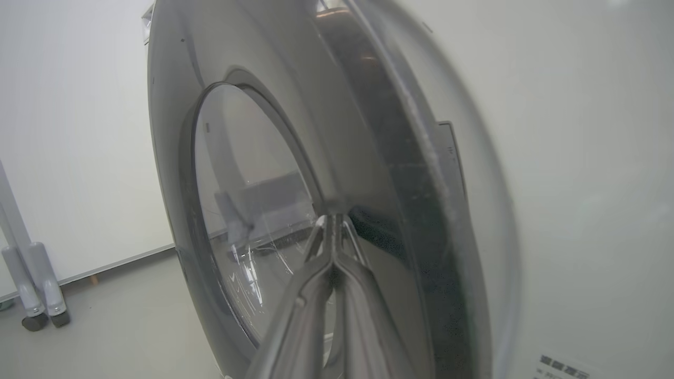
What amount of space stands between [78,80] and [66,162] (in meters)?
0.288

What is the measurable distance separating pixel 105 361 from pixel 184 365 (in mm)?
216

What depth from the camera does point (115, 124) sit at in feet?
3.158

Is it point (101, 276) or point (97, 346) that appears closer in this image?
point (97, 346)

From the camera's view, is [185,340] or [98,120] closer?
[185,340]

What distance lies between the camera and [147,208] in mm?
1088

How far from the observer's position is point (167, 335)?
0.716m

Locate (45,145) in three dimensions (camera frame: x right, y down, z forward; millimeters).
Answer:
(-982, -141, 837)

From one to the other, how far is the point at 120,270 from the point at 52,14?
3.051ft

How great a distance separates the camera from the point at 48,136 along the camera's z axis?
2.751 ft

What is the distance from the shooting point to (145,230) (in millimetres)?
1096

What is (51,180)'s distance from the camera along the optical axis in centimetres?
86.0

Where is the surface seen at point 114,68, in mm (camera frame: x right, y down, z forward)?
(-815, -435, 930)

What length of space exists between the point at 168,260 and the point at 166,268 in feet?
0.204

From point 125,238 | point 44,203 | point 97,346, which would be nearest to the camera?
point 97,346

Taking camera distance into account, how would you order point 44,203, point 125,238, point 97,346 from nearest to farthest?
1. point 97,346
2. point 44,203
3. point 125,238

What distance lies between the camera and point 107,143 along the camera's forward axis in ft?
3.133

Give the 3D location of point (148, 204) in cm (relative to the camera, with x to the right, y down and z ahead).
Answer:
(-79.4, 7.4, 108.8)

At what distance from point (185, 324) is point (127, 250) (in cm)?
53.8

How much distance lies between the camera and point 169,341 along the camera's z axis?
0.697m

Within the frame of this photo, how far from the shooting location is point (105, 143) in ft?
3.119

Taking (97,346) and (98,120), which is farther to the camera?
(98,120)

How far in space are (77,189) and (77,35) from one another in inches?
20.85
